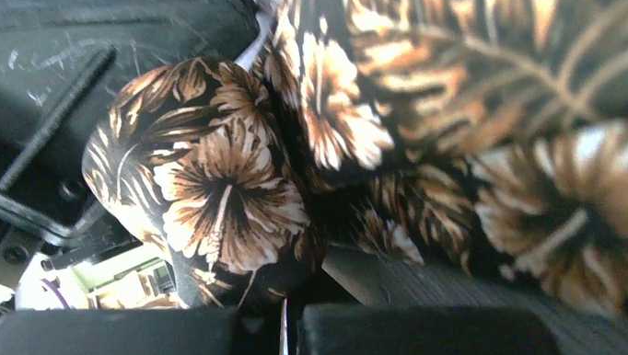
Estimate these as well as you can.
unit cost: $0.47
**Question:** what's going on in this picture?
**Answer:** a close-up of dark fabric with a brown and cream flower print fills most of the view, with a black item at the upper left and dark gripper parts along the bottom edge.

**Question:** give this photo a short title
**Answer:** floral fabric up close

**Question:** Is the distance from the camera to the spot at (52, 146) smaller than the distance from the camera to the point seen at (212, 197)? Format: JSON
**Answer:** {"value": false}

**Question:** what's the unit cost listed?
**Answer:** $0.47

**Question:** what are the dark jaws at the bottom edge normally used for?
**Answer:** they're used for gripping and picking things up.

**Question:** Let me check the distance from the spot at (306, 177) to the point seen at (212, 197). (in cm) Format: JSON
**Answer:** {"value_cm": 2.0}

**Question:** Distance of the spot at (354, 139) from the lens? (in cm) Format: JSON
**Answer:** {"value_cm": 6.4}

